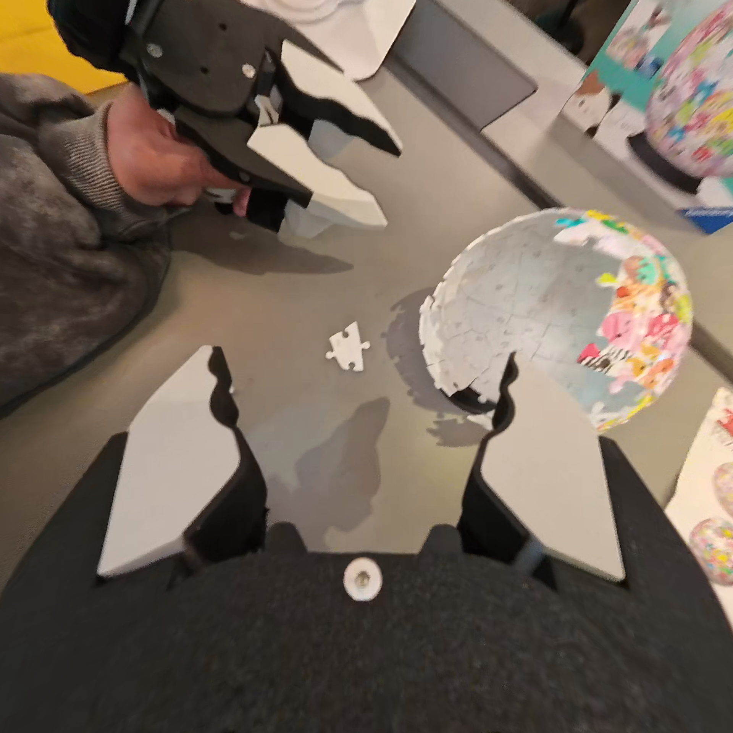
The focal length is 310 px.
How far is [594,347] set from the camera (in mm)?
127

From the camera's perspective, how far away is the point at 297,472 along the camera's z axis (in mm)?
224

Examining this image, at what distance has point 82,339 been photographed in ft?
0.71

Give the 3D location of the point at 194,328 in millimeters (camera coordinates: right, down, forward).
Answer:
(-137, -30, 245)

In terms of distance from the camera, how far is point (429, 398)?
0.24 metres

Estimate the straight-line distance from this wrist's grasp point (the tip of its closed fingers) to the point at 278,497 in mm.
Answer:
143

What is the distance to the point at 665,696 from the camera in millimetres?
42

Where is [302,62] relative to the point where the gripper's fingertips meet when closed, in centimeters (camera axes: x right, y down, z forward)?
(-3.8, -17.2, 4.2)

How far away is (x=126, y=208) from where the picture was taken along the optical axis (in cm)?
21.2

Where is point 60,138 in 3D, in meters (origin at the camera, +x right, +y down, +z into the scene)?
(-0.191, -0.143, 0.192)

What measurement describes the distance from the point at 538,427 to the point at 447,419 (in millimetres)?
160

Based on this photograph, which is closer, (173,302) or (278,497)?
(278,497)

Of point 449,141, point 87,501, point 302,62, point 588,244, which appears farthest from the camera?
point 449,141

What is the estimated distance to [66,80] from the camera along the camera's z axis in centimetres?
27.4

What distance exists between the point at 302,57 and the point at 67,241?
185mm

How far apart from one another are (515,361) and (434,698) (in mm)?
95

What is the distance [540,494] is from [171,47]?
0.786ft

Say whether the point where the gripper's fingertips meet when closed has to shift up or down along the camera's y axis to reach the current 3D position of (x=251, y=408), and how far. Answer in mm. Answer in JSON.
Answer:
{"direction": "down", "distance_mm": 42}

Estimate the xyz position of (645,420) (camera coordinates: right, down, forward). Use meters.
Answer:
(0.226, 0.043, 0.249)

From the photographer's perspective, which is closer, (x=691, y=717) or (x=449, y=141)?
(x=691, y=717)

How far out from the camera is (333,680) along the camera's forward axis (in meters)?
0.04

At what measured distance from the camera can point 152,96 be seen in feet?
0.50

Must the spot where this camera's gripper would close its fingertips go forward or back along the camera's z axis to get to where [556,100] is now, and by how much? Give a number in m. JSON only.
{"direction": "forward", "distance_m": 0.183}

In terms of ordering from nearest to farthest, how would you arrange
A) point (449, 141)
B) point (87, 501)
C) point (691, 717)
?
point (691, 717) → point (87, 501) → point (449, 141)

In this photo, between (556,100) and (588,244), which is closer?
(588,244)

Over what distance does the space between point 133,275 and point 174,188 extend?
0.07 m

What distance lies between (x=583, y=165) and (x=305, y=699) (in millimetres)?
427
